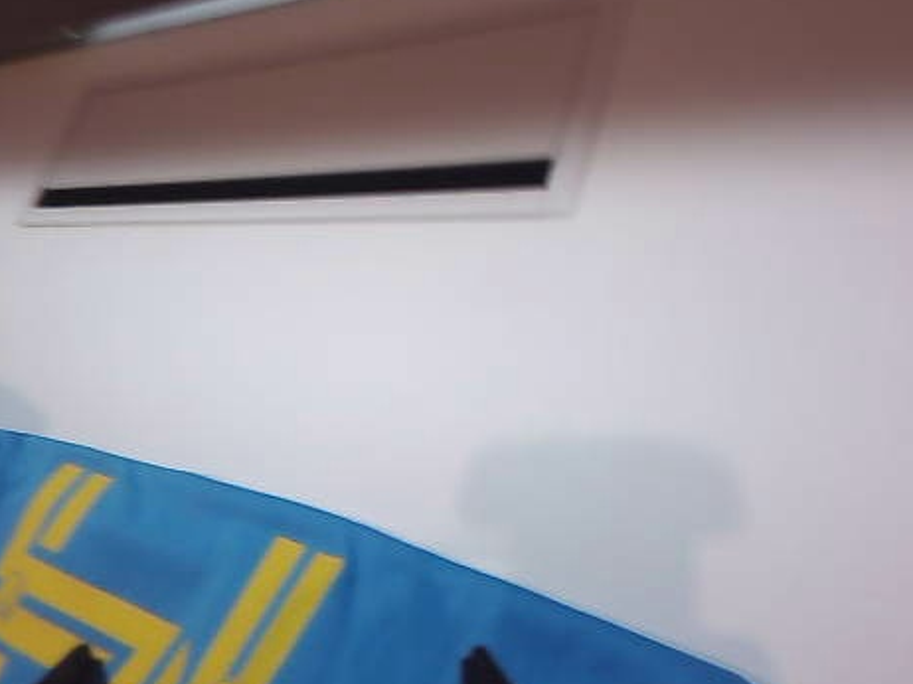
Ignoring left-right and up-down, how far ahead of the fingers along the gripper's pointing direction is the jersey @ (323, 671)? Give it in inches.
About 5.4 inches
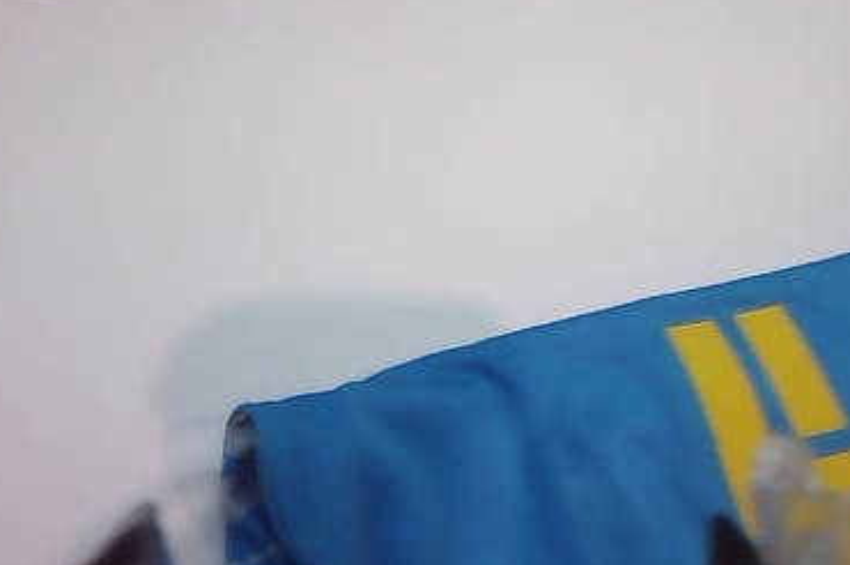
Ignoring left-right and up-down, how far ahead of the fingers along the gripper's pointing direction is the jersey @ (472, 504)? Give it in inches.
About 4.3 inches
